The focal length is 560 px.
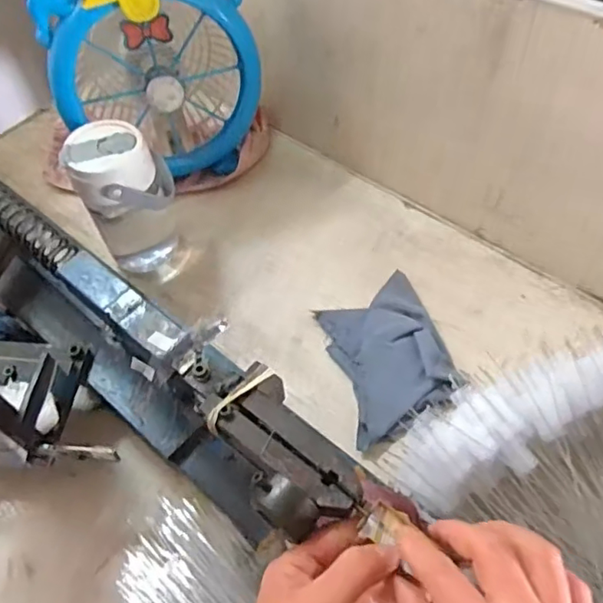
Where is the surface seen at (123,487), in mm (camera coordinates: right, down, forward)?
(-164, 171, 517)

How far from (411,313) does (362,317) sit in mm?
52

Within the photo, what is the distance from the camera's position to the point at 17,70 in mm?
1168

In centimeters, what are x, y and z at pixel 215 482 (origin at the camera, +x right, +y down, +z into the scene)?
(-7.2, 15.1, 46.8)

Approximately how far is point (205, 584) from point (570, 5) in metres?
0.545

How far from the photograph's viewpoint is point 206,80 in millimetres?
737

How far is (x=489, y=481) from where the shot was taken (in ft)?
1.473

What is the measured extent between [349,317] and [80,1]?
0.412m

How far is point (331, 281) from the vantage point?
24.97 inches

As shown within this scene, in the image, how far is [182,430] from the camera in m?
0.489

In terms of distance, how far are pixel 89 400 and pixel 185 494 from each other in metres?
0.141

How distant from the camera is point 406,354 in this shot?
1.824ft

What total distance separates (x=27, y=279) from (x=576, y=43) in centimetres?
57.6

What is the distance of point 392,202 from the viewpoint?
2.297 feet

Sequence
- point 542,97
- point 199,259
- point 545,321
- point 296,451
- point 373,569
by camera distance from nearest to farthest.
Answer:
point 373,569 → point 296,451 → point 542,97 → point 545,321 → point 199,259

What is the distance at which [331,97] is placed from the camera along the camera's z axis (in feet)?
2.268

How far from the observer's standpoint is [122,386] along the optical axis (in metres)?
0.512

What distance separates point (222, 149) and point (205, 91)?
8.8 cm

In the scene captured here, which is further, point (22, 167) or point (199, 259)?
point (22, 167)

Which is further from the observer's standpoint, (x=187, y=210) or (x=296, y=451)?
(x=187, y=210)

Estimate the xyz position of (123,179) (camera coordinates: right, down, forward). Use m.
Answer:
(-0.169, -0.115, 0.535)

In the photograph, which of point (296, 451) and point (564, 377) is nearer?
point (296, 451)

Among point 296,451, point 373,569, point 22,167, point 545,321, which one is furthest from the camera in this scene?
point 22,167
